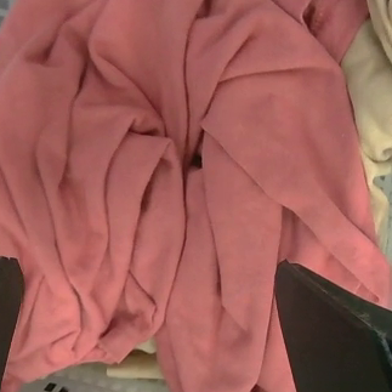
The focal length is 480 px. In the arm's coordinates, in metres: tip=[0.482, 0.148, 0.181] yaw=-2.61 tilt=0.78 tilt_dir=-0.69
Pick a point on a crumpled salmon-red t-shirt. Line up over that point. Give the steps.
Crumpled salmon-red t-shirt: at (157, 158)
Where the gripper would land: (205, 221)
Offset right in the picture ≈ -0.023 m
Offset up in the picture ≈ 0.030 m
Picture right, in the arm's axes = (cos(yaw), sin(yaw)) = (cos(-2.61), sin(-2.61)) = (-0.862, -0.507)
Picture up, in the arm's axes = (-sin(yaw), cos(yaw)) = (0.507, -0.862)
Move = offset right × picture right + offset up × picture up = -0.023 × (-0.862, -0.507) + 0.030 × (0.507, -0.862) = (0.035, -0.014) m
Target = tip + move = (0.482, 0.148) + (0.035, -0.014) = (0.517, 0.134) m
Distance to move = √(0.035² + (-0.014)²) = 0.038 m
Already lined up (within 0.02 m)? 0.038 ≥ 0.02, so no
